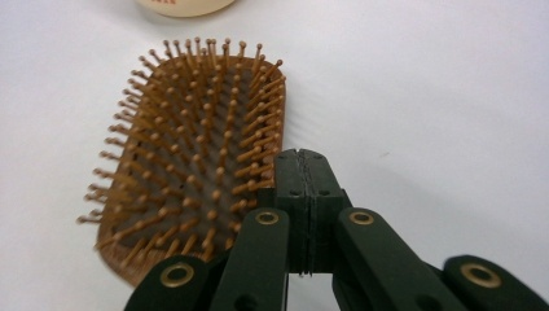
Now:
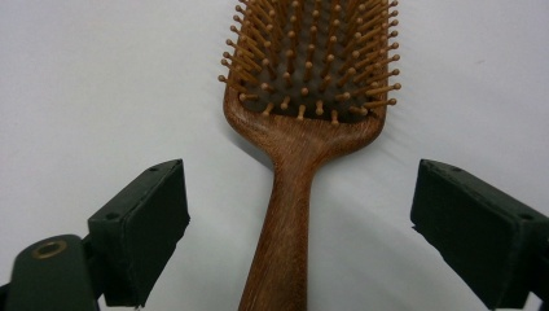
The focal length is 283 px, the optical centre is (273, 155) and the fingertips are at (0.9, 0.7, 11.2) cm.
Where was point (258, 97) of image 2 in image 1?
[134, 234]
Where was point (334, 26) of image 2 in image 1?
[225, 138]
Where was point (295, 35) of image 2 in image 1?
[181, 148]
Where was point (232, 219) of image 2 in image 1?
out of view
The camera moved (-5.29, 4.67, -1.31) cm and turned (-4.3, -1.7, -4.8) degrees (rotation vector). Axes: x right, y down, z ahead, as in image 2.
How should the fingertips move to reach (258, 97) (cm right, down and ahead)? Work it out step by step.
In image 1: (134, 234)
Lens distortion: small
Without the rotation = (134, 234) rotated by (4.3, 1.7, 4.8) degrees = (141, 200)
Shift in x = 141 - 258 = -117 px
Pixels from centre = 141 - 273 = -132 px
Depth = (focal length · move right - pixels from centre · move ahead) / shift = (283 · (-5.29) - (-132) · (-1.31)) / (-117) = (-1497.07 - 172.92) / (-117) = -1669.99 / (-117) = 14.3 cm
Right of the camera = (x - centre x) · depth / focal length = (258 - 273) · 14.3 / 283 = -0.8 cm
Down from the camera = (y - centre y) · depth / focal length = (97 - 155) · 14.3 / 283 = -2.9 cm
From the fingertips = (right, down, depth) - fingertips = (-0.8, -2.9, 14.3) - (0.9, 0.7, 11.2) = (-1.7, -3.6, 3.1) cm
Between the fingers? no
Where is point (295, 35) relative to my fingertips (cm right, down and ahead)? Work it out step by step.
In image 1: (181, 148)
Lens distortion: small
Without the rotation = (181, 148) rotated by (4.3, 1.7, 4.8) degrees = (191, 120)
Shift in x = 191 - 295 = -104 px
Pixels from centre = 191 - 273 = -82 px
Depth = (focal length · move right - pixels from centre · move ahead) / shift = (283 · (-5.29) - (-82) · (-1.31)) / (-104) = (-1497.07 - 107.42) / (-104) = -1604.49 / (-104) = 15.4 cm
Right of the camera = (x - centre x) · depth / focal length = (295 - 273) · 15.4 / 283 = 1.2 cm
Down from the camera = (y - centre y) · depth / focal length = (35 - 155) · 15.4 / 283 = -6.5 cm
From the fingertips = (right, down, depth) - fingertips = (1.2, -6.5, 15.4) - (0.9, 0.7, 11.2) = (0.3, -7.2, 4.2) cm
Between the fingers? no
